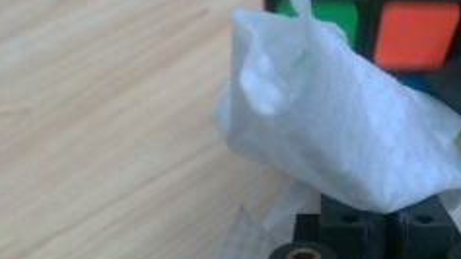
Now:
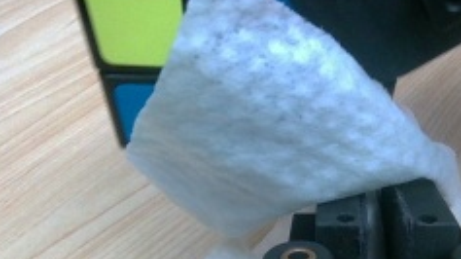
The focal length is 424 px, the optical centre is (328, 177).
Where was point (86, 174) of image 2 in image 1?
[167, 123]
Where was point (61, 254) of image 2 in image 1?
[147, 197]
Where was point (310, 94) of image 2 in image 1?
moved
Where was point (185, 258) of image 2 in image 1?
[264, 210]
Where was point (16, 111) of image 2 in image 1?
[97, 59]
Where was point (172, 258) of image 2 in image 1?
[251, 209]
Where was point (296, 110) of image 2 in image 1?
moved
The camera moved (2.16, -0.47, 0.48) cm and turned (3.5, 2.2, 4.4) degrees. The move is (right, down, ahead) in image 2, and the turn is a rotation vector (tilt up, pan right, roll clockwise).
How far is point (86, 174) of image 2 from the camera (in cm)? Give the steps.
In image 1: (167, 123)
Lens distortion: small
Without the rotation = (167, 123) rotated by (-3.5, -2.2, -4.4) degrees = (146, 162)
Disparity in x = 146 - 86 = 60 px
Pixels from centre = 146 - 328 = -182 px
Depth = (focal length · move right - pixels from centre · move ahead) / disparity = (424 · 2.16 - (-182) · 0.48) / 60 = (915.84 - (-87.36)) / 60 = 1003.2 / 60 = 16.7 cm
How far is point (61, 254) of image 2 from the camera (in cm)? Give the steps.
In image 1: (147, 197)
Lens distortion: small
Without the rotation = (147, 197) rotated by (-3.5, -2.2, -4.4) degrees = (129, 238)
Disparity in x = 129 - 61 = 68 px
Pixels from centre = 129 - 328 = -199 px
Depth = (focal length · move right - pixels from centre · move ahead) / disparity = (424 · 2.16 - (-199) · 0.48) / 68 = (915.84 - (-95.52)) / 68 = 1011.36 / 68 = 14.9 cm
